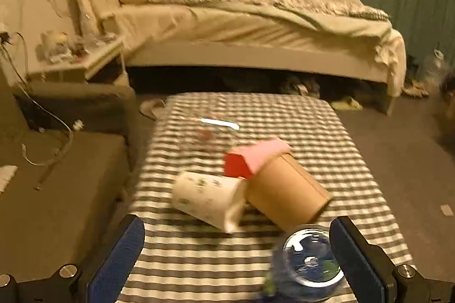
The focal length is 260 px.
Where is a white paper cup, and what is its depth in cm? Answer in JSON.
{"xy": [212, 198], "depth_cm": 29.8}
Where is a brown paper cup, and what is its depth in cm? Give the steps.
Pixel: (282, 191)
Opposite edges: (266, 215), (308, 173)
Apparent size = √((308 − 266)² + (215 − 173)²) = 59 px
Actual size ≈ 7.5 cm
Depth = focal length × actual size / apparent size = 260 × 7.5 / 59 = 33.1 cm
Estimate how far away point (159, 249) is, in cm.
30.0
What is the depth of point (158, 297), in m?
0.248
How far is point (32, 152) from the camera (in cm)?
70.4
